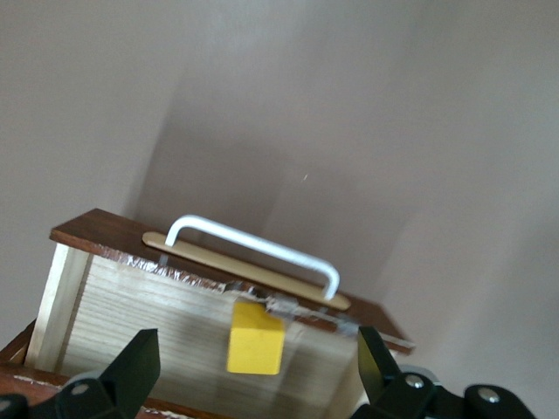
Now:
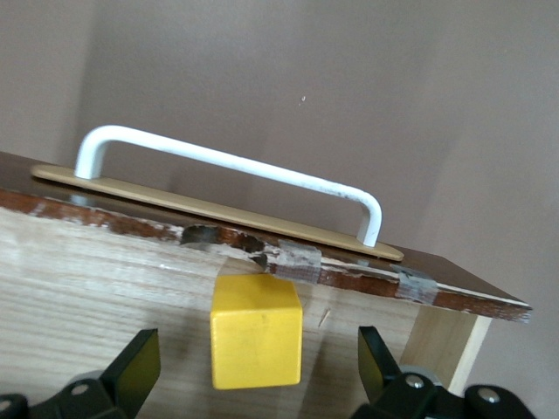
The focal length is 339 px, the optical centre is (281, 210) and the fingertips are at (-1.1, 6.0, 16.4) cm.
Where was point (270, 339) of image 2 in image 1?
[263, 347]
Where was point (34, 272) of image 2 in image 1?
[124, 288]
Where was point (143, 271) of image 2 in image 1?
[189, 294]
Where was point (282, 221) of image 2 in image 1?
[279, 276]
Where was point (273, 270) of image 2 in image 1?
[269, 311]
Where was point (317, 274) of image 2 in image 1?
[293, 317]
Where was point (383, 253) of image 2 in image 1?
[336, 304]
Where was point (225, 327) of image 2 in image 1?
[238, 337]
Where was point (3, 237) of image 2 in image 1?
[109, 265]
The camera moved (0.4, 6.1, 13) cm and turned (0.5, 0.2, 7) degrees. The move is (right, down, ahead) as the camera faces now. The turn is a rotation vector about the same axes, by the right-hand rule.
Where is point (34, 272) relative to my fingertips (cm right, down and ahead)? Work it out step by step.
Same point in image 1: (124, 288)
Lens distortion: small
With the camera's turn undone = (124, 288) rotated by (-0.5, -0.2, -7) degrees = (133, 310)
Disparity in x = 133 − 34 = 99 px
Pixels from centre = 133 − 281 = -148 px
Depth = (focal length × move right − pixels from centre × move ahead) ÷ disparity = (339 × 0.4 − (-148) × 13) ÷ 99 = (135.6 − (-1924)) ÷ 99 = 2059.6 ÷ 99 = 20.8 cm
Right of the camera ≈ -15.4 cm
Down from the camera ≈ 3.9 cm
Offset = (right, down, depth) − fingertips = (-15.4, 3.9, 20.8) − (-1.1, 6.0, 16.4) = (-14.3, -2.1, 4.4) cm
Between the fingers? no
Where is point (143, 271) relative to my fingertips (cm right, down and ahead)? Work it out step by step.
Same point in image 1: (189, 294)
Lens distortion: small
With the camera's turn undone = (189, 294) rotated by (-0.5, -0.2, -7) degrees = (199, 308)
Disparity in x = 199 − 143 = 56 px
Pixels from centre = 199 − 281 = -82 px
Depth = (focal length × move right − pixels from centre × move ahead) ÷ disparity = (339 × 0.4 − (-82) × 13) ÷ 56 = (135.6 − (-1066)) ÷ 56 = 1201.6 ÷ 56 = 21.5 cm
Right of the camera = (x − centre x) × depth ÷ focal length = (143 − 281) × 21.5 ÷ 339 = -8.8 cm
Down from the camera = (y − centre y) × depth ÷ focal length = (271 − 210) × 21.5 ÷ 339 = 3.9 cm
Offset = (right, down, depth) − fingertips = (-8.8, 3.9, 21.5) − (-1.1, 6.0, 16.4) = (-7.7, -2.1, 5.1) cm
Between the fingers? no
